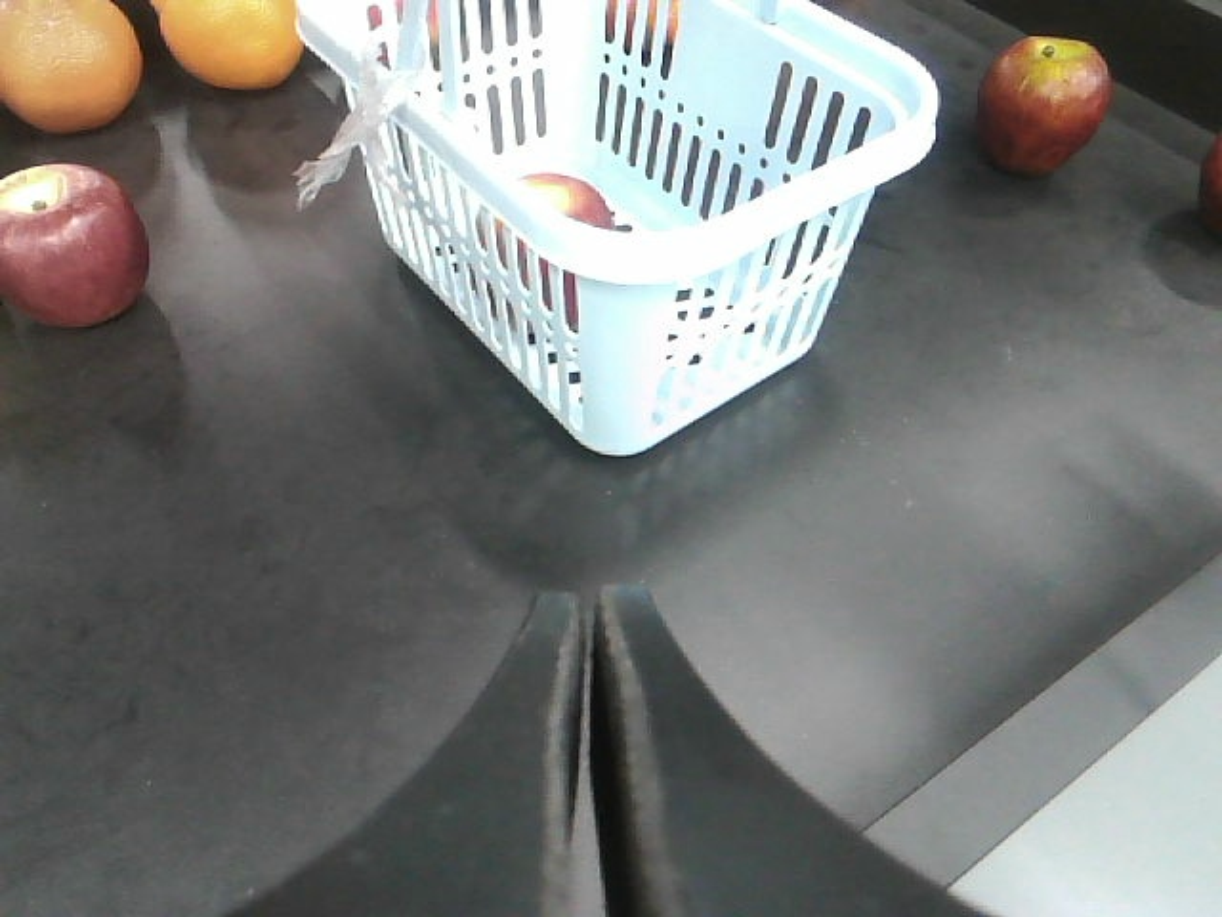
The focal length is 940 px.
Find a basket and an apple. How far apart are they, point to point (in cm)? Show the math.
Basket: at (736, 128), depth ≈ 49.0 cm
Apple: at (73, 239), depth ≈ 46.5 cm
Offset in the image plane ≈ 33.5 cm
Depth offset = 49.0 − 46.5 = 2.5 cm
Total distance = √(offset in the image plane² + depth offset²) = √(33.5² + 2.5²) = 33.6 cm
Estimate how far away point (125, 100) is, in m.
0.616
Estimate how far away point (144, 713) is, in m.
0.366
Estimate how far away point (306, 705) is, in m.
0.369
